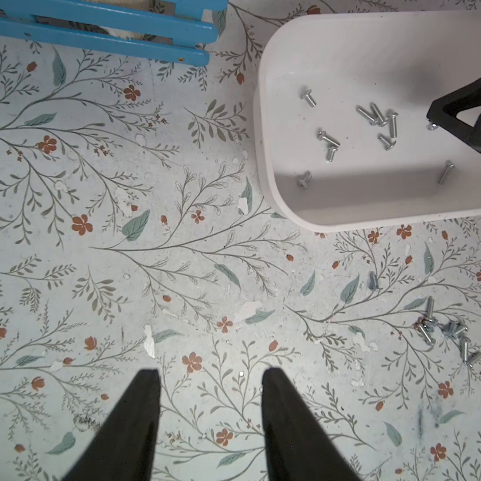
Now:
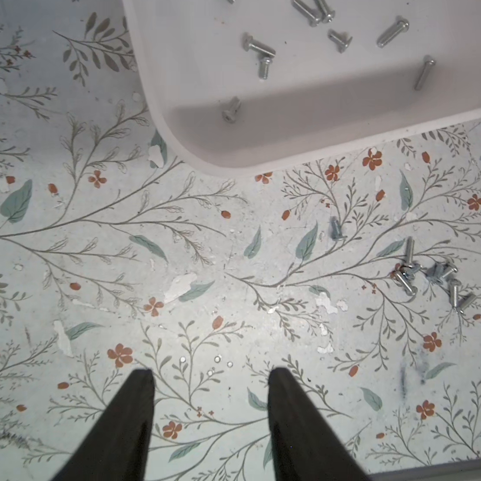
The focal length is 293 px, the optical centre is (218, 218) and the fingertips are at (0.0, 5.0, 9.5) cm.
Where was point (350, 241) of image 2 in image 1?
[383, 293]
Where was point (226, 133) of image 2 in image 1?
[300, 195]
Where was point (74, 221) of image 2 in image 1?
[175, 246]
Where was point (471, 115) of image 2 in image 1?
out of view
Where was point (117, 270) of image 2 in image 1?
[201, 289]
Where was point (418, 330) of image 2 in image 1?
[434, 377]
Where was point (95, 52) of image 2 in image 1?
[211, 126]
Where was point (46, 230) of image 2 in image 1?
[153, 250]
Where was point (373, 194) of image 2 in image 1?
[403, 258]
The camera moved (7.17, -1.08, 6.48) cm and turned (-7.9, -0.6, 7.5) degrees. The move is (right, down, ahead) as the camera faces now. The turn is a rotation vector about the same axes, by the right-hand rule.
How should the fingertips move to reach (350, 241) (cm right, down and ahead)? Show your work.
In image 1: (383, 293)
Lens distortion: small
With the camera's turn undone = (383, 293) rotated by (7.9, 0.6, -7.5) degrees = (389, 230)
Parallax in x = 389 - 350 = 39 px
Pixels from centre = 389 - 218 = 171 px
Depth = (focal length · move right - pixels from centre · move ahead) / parallax = (293 · 7.17 - 171 · 6.48) / 39 = (2100.81 - 1108.08) / 39 = 992.73 / 39 = 25.5 cm
Right of the camera ≈ 11.5 cm
Down from the camera ≈ 1.8 cm
From the fingertips = (right, down, depth) - fingertips = (11.5, 1.8, 25.5) - (0.0, 5.0, 9.5) = (11.5, -3.2, 16.0) cm
Between the fingers? no
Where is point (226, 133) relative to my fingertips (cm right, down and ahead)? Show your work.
In image 1: (300, 195)
Lens distortion: small
With the camera's turn undone = (300, 195) rotated by (7.9, 0.6, -7.5) degrees = (299, 143)
Parallax in x = 299 - 226 = 73 px
Pixels from centre = 299 - 218 = 81 px
Depth = (focal length · move right - pixels from centre · move ahead) / parallax = (293 · 7.17 - 81 · 6.48) / 73 = (2100.81 - 524.88) / 73 = 1575.93 / 73 = 21.6 cm
Right of the camera ≈ 0.6 cm
Down from the camera ≈ -5.9 cm
From the fingertips = (right, down, depth) - fingertips = (0.6, -5.9, 21.6) - (0.0, 5.0, 9.5) = (0.6, -10.9, 12.1) cm
Between the fingers? no
